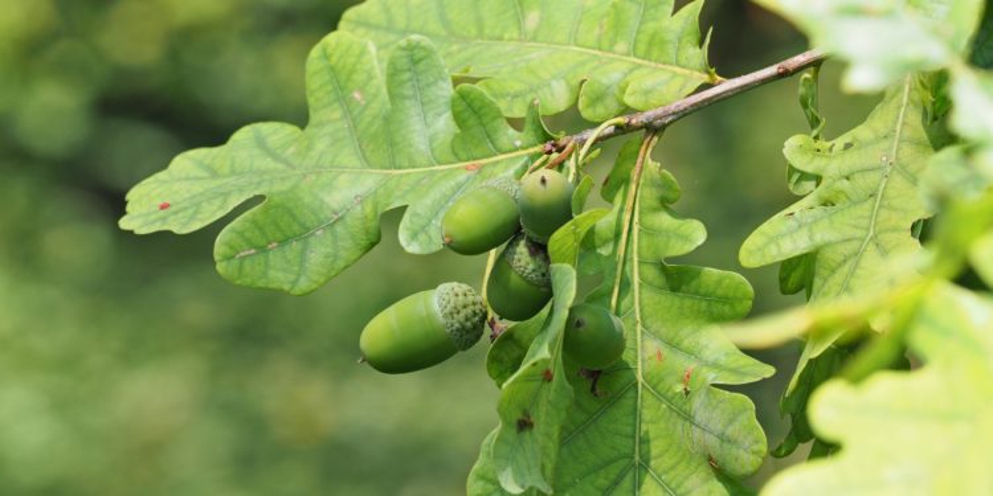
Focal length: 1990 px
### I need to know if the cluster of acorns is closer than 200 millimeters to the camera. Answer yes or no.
no

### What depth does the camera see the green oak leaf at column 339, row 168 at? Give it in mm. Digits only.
464

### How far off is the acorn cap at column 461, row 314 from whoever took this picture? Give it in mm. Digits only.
434

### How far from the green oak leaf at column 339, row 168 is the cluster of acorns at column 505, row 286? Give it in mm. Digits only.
67

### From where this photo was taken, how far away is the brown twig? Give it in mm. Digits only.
446

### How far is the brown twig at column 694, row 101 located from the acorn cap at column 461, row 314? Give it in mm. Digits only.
72

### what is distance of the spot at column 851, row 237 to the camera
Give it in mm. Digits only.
432

